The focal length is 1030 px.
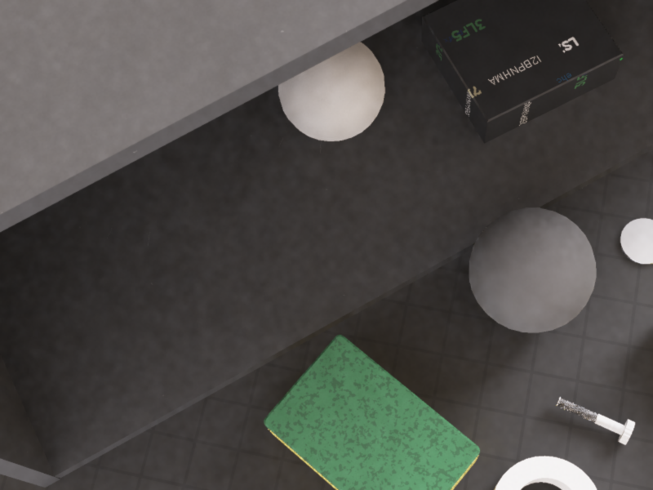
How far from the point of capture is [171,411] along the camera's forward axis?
1.738 ft

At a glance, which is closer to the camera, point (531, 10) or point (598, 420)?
point (598, 420)

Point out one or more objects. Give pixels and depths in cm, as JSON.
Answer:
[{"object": "ball", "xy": [335, 95], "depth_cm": 52.3}, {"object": "bolt", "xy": [600, 420], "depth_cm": 51.1}, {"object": "sponge", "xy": [367, 427], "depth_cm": 49.8}]

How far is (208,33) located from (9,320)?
311 mm

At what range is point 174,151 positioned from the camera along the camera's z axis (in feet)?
1.894

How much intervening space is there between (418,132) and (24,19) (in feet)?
0.995

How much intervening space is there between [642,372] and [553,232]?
9.5 centimetres

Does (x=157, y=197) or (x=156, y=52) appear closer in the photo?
(x=156, y=52)

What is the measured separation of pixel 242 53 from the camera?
289mm

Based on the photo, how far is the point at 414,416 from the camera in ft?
1.634

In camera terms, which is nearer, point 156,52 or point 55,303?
point 156,52

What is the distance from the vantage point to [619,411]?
0.520m

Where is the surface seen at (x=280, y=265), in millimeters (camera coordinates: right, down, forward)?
(-25, 11, 550)

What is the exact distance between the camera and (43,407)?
53.6cm

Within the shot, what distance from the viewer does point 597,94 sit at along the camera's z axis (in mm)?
568

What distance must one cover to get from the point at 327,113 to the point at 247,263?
0.299 ft

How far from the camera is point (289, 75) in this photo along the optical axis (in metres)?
0.294

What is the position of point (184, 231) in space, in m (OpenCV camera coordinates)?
(-0.077, -0.007, 0.561)
